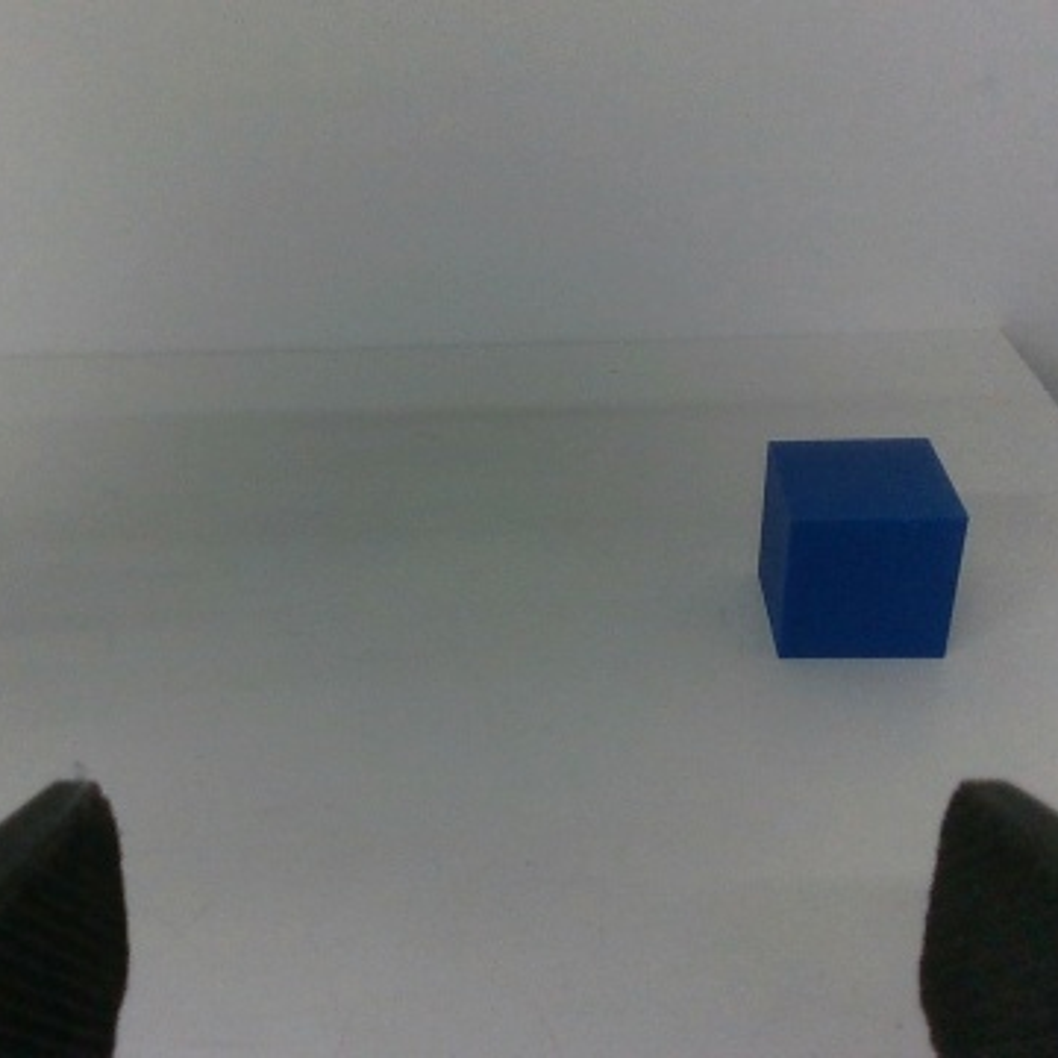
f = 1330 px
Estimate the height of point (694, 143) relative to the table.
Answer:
9.3 cm
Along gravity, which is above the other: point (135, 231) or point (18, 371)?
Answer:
point (135, 231)
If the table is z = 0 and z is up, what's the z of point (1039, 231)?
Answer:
5.0 cm
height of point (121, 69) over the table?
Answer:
13.0 cm
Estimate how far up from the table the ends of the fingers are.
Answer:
17.0 cm
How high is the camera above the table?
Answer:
25.9 cm
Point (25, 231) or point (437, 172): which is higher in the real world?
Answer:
point (437, 172)
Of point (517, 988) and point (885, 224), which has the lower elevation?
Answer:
point (517, 988)
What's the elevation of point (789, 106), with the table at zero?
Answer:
10.8 cm
